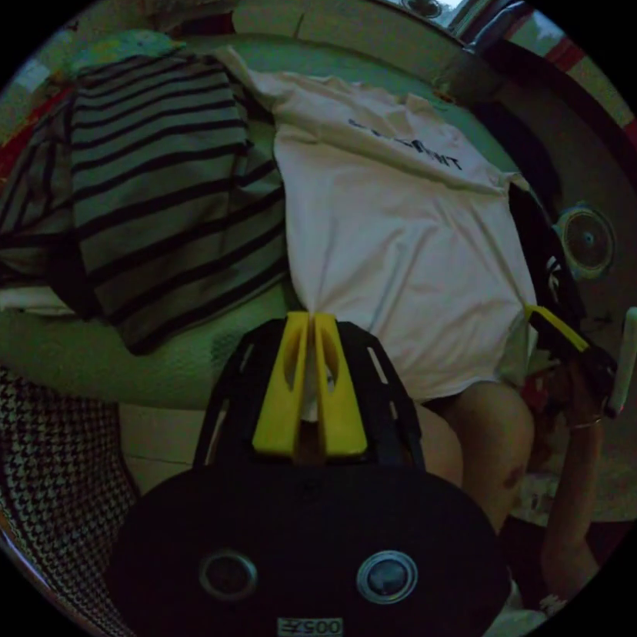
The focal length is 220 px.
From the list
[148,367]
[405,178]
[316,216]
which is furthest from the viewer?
[405,178]

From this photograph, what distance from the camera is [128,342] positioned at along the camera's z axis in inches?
8.59

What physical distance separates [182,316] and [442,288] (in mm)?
454

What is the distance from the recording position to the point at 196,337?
0.288 m

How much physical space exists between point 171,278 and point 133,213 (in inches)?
3.91

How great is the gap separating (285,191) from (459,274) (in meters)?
0.379

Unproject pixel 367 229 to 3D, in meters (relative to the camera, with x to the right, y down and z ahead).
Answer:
(0.088, -0.159, 0.364)

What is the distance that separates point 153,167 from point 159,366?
0.914 feet

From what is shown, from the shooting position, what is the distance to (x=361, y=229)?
1.182 feet

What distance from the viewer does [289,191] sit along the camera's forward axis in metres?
0.317

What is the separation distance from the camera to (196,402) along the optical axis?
31.0 cm

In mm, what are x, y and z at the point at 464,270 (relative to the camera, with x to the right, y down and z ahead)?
(320, -108, 406)

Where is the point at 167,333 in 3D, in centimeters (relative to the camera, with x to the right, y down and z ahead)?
(-21.4, 1.9, 26.0)

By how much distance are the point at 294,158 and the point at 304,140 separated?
72 millimetres

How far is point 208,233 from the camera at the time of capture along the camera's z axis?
10.35 inches

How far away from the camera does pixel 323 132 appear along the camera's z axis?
1.218 ft

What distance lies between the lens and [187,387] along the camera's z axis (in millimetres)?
290

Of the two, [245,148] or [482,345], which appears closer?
[245,148]

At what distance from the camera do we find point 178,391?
0.947 ft

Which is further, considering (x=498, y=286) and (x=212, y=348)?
(x=498, y=286)

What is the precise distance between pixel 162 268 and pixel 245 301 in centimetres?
13.2

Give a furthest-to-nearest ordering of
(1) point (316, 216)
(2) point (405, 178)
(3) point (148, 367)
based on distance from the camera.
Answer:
(2) point (405, 178)
(1) point (316, 216)
(3) point (148, 367)
